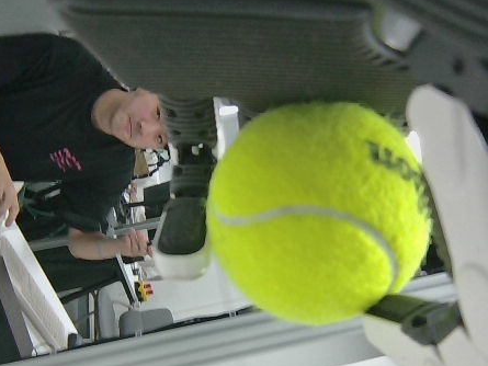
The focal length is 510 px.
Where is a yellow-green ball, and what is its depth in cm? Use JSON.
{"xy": [319, 210], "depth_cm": 10.3}
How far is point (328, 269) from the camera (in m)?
0.107
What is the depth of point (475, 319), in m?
0.083
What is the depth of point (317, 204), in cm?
10.3
